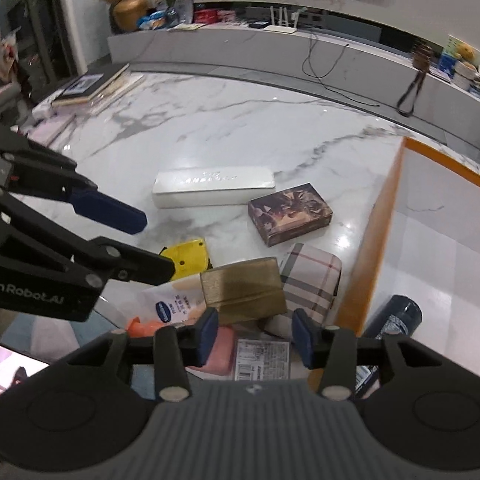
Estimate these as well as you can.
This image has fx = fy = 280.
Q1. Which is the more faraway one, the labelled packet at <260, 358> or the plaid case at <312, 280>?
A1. The plaid case.

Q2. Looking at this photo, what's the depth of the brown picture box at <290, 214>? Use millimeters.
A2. ~315 millimeters.

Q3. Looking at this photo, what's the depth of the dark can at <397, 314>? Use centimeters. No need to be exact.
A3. ~24 centimeters.

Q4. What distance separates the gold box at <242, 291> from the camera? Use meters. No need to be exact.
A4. ~0.20 meters.

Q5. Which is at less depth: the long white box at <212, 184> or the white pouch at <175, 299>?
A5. The white pouch.

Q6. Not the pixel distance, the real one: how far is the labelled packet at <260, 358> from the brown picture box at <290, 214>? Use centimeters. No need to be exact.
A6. ~17 centimeters.

